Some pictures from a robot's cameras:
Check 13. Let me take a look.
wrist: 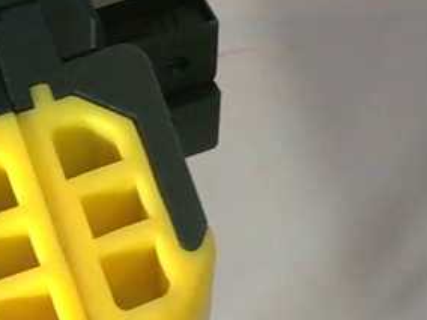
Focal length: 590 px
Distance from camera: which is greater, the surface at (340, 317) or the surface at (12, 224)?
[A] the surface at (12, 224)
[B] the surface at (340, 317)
B
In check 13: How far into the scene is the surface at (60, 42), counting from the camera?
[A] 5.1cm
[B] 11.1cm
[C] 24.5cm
B
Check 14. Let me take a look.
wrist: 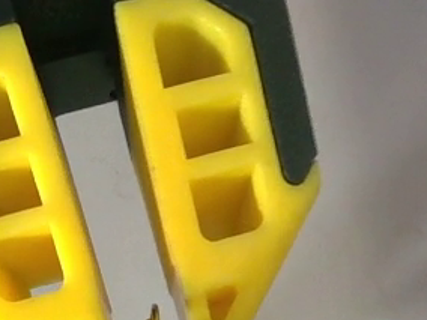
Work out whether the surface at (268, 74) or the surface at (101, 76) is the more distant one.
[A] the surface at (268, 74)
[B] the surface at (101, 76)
B
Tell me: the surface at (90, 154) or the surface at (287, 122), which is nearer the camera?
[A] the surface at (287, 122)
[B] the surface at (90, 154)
A
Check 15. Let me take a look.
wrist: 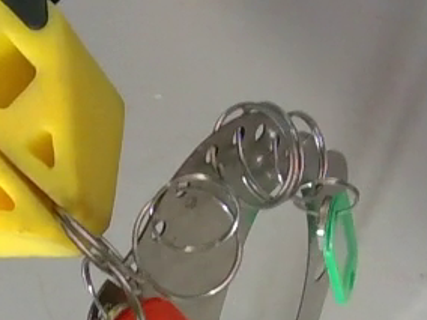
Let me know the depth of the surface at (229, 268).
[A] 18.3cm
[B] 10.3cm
B
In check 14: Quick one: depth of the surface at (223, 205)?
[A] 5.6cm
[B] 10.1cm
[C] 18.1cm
B
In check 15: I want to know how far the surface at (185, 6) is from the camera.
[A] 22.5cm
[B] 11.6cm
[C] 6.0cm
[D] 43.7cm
D
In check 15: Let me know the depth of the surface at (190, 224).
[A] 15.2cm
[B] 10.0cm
B
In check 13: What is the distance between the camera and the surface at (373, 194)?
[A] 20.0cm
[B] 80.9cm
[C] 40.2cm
C
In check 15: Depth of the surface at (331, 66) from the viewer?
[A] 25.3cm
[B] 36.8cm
B
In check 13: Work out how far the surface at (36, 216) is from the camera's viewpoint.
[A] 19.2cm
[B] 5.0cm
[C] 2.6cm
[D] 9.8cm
D
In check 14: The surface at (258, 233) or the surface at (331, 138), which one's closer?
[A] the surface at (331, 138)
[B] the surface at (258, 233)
B
